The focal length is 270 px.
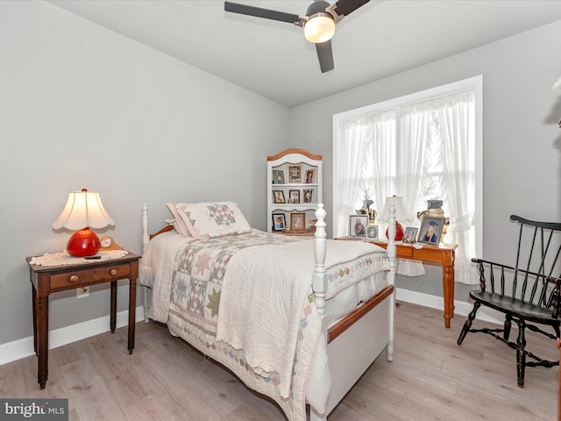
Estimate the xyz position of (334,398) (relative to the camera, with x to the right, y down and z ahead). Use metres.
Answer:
(0.28, 0.97, 1.42)

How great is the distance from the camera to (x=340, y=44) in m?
2.72

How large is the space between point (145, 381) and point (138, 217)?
1496 mm

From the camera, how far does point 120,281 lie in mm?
2627

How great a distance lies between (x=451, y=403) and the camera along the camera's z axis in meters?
1.62

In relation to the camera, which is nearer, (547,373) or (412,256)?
(547,373)

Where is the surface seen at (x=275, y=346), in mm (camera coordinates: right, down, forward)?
(-25, 695, 1396)

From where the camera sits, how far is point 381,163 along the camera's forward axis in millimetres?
3459

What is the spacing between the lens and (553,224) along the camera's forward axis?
2.12m

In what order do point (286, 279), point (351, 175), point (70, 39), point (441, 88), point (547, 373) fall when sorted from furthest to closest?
point (351, 175) > point (441, 88) > point (70, 39) > point (547, 373) > point (286, 279)

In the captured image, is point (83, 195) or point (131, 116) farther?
point (131, 116)

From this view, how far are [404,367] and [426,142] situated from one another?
234 centimetres

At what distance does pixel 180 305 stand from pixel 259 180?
2.26 metres

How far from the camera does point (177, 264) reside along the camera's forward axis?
2197 mm

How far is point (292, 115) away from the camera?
447 cm

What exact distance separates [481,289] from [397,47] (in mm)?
2401

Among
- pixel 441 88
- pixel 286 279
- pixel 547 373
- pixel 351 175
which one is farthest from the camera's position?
pixel 351 175

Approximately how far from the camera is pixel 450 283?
260 centimetres

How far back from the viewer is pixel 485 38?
8.58 ft

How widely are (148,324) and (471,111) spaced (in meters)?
3.89

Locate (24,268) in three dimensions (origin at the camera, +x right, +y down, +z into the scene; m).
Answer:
(-1.98, 0.45, 2.12)

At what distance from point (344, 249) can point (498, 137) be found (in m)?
2.14

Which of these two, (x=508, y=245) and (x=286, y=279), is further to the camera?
(x=508, y=245)
